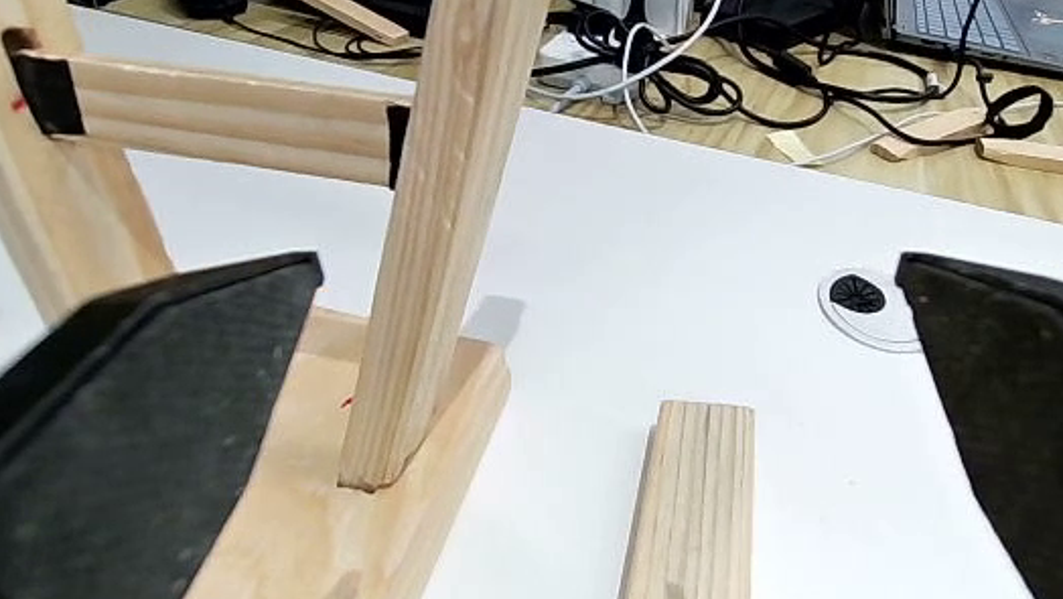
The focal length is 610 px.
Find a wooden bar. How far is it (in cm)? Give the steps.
Pixel: (686, 591)
Edge pixels: (634, 541), (752, 545)
Span in the image = sqrt((752 - 634)^2 + (545 - 541)^2) = 118 px
Actual span ≈ 3.6 cm
Distance = focal length * actual span / span in the image = 610 * 3.6 / 118 = 18.6 cm
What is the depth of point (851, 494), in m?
0.225
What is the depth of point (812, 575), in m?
0.201
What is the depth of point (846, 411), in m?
0.254
